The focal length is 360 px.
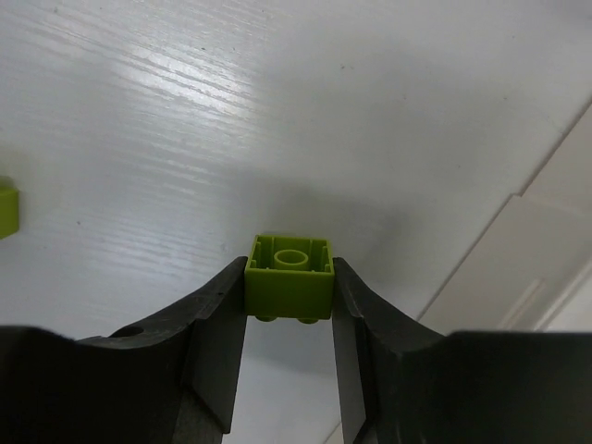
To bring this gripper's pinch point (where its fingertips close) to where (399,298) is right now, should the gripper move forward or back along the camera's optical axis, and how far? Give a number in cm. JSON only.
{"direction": "forward", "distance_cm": 2.5}

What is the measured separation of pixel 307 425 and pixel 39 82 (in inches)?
7.90

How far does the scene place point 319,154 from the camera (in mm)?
151

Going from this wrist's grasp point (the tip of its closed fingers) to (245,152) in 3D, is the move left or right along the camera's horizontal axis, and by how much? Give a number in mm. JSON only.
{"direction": "left", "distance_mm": 18}

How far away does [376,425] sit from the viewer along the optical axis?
0.216 feet

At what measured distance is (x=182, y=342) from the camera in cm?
6.8

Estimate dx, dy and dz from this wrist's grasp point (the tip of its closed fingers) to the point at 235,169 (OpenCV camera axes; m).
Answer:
(-0.023, -0.040, 0.002)

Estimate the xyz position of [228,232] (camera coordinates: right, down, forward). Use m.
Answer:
(-0.033, 0.006, 0.159)

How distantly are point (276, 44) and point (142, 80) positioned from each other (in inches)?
2.09

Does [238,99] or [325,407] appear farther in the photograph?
[325,407]

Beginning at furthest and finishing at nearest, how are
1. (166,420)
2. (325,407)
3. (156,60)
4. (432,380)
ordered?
(325,407)
(156,60)
(166,420)
(432,380)

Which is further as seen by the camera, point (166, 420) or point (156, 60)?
point (156, 60)

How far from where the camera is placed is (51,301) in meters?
0.163

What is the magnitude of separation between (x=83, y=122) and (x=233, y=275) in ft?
0.288

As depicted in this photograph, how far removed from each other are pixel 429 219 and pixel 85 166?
0.485 ft

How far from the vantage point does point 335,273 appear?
0.405 ft

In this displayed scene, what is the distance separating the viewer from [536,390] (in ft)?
0.100

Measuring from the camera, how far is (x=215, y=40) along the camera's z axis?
0.136 metres

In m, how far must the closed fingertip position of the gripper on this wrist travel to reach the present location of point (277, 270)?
0.023

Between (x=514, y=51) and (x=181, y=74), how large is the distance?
5.20 inches

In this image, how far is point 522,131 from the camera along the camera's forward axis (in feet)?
0.504

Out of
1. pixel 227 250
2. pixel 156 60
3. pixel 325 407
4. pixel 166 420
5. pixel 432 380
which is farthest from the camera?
pixel 325 407

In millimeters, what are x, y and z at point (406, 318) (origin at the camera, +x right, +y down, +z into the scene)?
(24, 24, 86)

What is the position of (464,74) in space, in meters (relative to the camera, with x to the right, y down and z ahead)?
(0.065, -0.058, 0.145)

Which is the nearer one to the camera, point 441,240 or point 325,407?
point 441,240

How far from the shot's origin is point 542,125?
6.03 inches

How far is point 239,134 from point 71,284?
0.333ft
